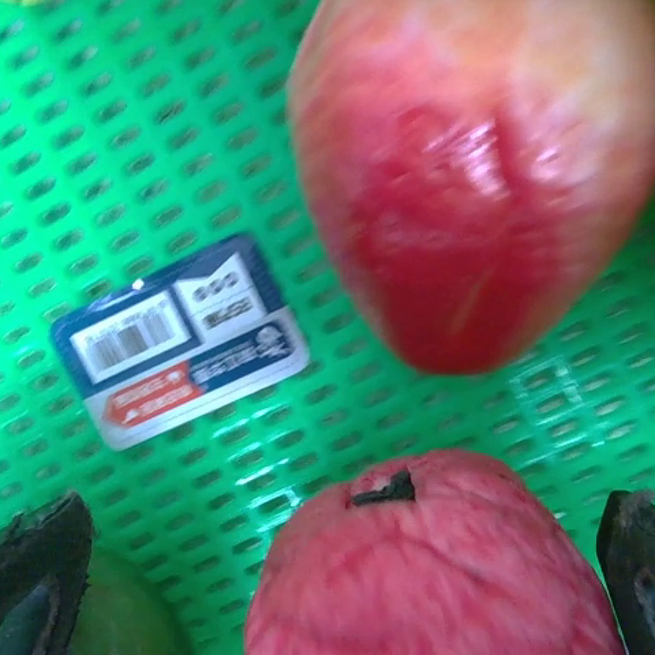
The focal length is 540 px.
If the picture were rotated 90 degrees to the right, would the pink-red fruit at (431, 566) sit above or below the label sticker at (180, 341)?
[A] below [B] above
A
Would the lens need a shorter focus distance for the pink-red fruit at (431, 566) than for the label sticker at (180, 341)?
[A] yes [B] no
A
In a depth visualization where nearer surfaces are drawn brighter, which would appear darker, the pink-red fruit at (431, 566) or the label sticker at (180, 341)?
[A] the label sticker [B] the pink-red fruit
A
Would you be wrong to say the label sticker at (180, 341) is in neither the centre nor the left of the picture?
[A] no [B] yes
B
